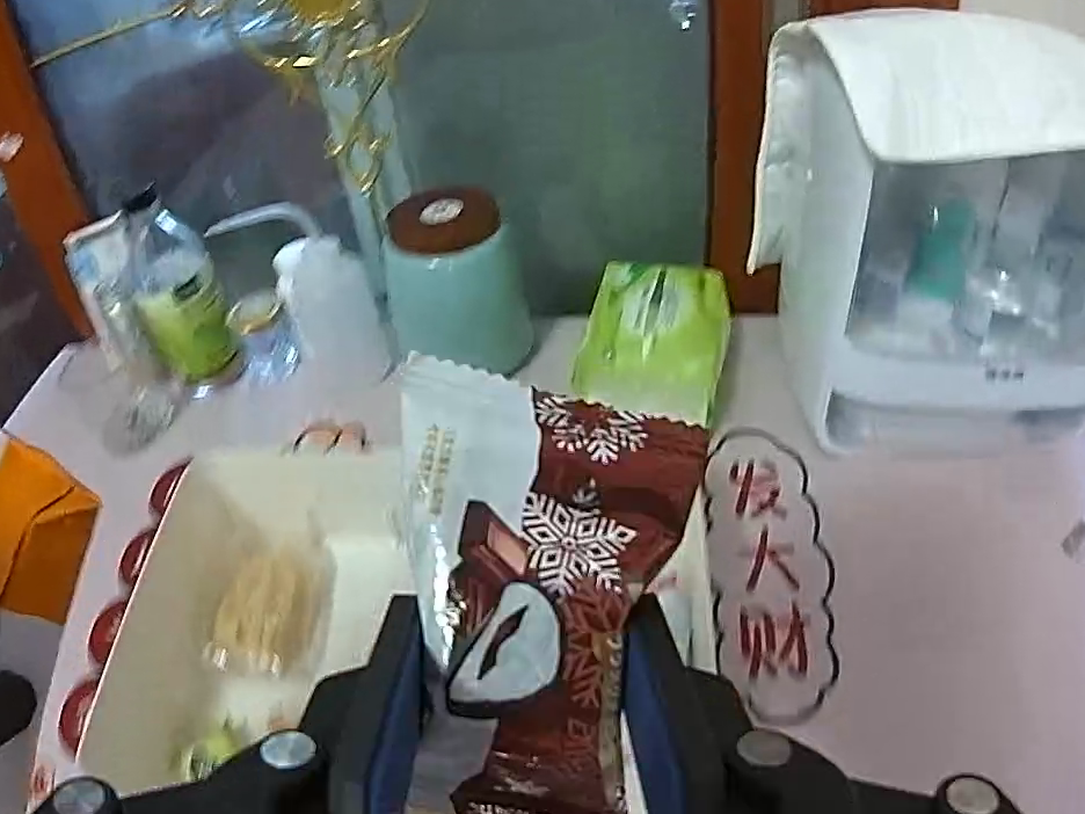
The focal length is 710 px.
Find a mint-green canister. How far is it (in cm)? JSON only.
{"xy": [457, 288], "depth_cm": 50.8}
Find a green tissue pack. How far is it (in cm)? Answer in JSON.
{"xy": [654, 334], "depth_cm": 48.4}
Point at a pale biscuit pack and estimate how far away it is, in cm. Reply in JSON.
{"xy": [271, 601], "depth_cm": 41.1}
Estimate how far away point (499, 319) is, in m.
0.541
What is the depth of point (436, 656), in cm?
11.0
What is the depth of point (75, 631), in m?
0.442
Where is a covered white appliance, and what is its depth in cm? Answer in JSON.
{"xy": [973, 235], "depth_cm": 36.3}
